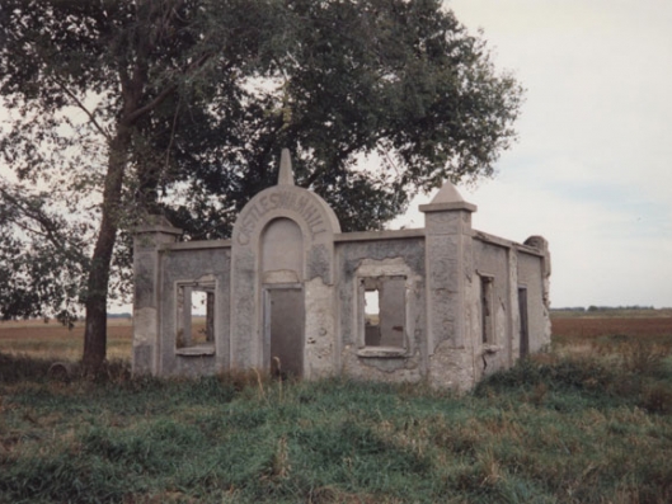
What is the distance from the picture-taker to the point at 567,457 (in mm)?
8877

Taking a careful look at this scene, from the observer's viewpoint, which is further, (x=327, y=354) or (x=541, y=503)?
(x=327, y=354)

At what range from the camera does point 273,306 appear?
65.6 ft

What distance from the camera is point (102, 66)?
1842cm

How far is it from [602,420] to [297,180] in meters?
12.7

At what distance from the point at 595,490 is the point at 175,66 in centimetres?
1489

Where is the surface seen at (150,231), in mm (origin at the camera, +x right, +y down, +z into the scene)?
(-4624, -506, 17678)

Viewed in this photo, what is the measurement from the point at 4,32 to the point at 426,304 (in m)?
13.2

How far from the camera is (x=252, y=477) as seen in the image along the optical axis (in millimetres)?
7820

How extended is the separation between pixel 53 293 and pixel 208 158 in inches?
274

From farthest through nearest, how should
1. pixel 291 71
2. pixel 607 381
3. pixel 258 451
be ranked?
1. pixel 291 71
2. pixel 607 381
3. pixel 258 451

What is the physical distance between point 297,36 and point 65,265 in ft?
26.4

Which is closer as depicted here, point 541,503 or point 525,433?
point 541,503

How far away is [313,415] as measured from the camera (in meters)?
10.5

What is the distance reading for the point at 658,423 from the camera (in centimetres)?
1119

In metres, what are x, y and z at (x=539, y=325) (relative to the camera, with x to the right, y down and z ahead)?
(5.65, 2.05, 20.11)

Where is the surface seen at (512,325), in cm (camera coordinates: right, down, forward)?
(420, 176, 1720)

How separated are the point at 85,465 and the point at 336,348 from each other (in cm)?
796

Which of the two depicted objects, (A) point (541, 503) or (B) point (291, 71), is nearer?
(A) point (541, 503)

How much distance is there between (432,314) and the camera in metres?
14.4

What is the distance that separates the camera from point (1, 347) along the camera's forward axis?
33.0m

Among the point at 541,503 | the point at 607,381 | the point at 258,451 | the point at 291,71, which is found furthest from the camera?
the point at 291,71

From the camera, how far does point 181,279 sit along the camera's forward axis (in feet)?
56.9
